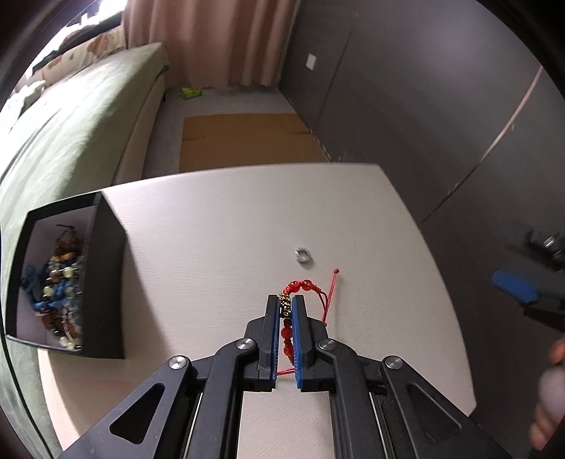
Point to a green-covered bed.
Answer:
(81, 117)

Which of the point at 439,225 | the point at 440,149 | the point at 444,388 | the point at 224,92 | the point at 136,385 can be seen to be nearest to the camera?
the point at 136,385

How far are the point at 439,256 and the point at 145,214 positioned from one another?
2.184 feet

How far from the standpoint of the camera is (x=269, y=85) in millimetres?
1225

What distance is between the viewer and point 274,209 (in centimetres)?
20.5

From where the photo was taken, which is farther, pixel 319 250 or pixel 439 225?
pixel 439 225

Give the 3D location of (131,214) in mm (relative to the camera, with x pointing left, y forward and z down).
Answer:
(148, 172, -30)

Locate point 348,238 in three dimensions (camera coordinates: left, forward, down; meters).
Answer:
(-0.062, 0.205, -0.007)

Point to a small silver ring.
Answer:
(304, 255)

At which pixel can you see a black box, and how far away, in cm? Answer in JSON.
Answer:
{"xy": [106, 268], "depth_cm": 11.7}

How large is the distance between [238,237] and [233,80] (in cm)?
147.8

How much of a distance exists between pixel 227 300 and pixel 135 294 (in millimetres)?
77

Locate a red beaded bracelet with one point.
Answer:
(287, 339)

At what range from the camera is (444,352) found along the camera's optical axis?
0.522 feet

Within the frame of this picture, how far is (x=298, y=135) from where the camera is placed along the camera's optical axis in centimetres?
102.8

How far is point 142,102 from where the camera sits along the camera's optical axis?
53.4cm

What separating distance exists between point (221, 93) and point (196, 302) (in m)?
1.517

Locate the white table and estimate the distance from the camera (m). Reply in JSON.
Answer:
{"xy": [219, 226], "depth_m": 0.185}

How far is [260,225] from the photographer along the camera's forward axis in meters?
0.194

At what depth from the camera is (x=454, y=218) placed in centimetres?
43.9

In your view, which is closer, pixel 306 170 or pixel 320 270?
pixel 320 270

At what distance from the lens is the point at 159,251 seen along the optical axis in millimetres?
162
